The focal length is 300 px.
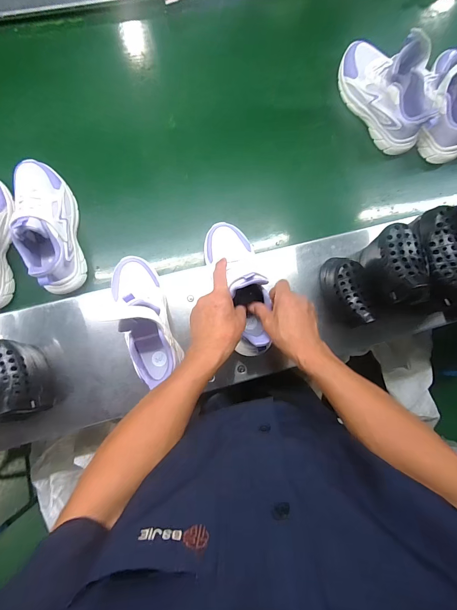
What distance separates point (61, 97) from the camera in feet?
1.975

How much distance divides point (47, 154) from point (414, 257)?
0.694 m

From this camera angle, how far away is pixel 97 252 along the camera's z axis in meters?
0.604

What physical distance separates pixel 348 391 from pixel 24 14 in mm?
911

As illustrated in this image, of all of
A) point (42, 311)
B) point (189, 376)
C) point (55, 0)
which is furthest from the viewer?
point (55, 0)

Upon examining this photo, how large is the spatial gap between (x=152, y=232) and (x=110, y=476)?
0.460 meters

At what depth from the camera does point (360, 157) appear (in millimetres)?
667

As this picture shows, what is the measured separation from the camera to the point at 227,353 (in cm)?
41.3

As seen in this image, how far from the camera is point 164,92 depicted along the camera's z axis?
0.628 m

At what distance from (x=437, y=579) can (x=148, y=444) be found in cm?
25.1

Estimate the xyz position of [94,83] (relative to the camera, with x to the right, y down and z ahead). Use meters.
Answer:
(-0.272, -0.449, 0.614)

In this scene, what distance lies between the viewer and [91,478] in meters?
0.289

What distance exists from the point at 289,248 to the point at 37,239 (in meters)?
0.482

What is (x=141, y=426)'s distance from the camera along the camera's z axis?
1.068ft

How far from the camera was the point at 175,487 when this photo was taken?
0.850ft

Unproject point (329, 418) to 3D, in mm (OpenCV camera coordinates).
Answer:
(144, 163, 433)

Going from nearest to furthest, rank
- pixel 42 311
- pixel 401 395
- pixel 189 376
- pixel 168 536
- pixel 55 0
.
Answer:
1. pixel 168 536
2. pixel 189 376
3. pixel 42 311
4. pixel 55 0
5. pixel 401 395

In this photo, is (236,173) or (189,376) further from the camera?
(236,173)

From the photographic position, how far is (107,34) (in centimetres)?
61.9

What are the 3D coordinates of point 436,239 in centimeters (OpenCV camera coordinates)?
(35.7, -11.3, 51.9)

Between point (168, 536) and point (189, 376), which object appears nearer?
point (168, 536)

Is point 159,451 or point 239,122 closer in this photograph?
point 159,451

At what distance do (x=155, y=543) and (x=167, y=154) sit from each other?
0.636 meters
